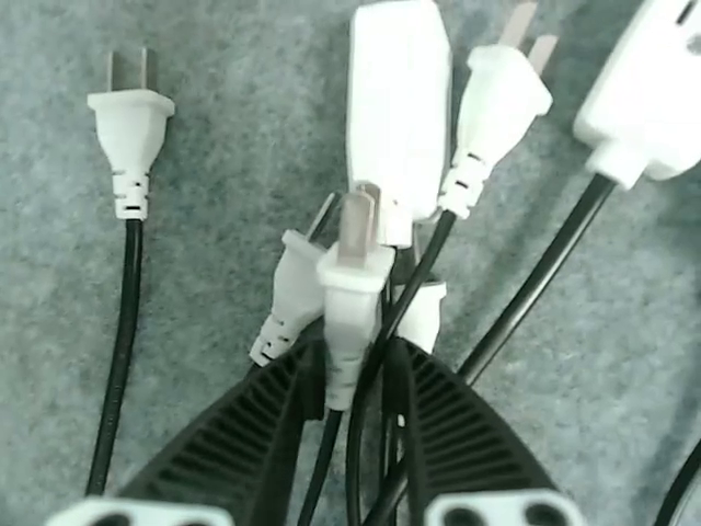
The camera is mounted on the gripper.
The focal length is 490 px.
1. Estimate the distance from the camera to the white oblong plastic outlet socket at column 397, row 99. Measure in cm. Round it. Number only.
12
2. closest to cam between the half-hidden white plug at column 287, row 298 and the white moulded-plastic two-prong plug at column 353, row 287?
white moulded-plastic two-prong plug
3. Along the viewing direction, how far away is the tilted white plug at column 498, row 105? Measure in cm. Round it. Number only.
12
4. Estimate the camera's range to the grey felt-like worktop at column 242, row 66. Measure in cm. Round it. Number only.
16
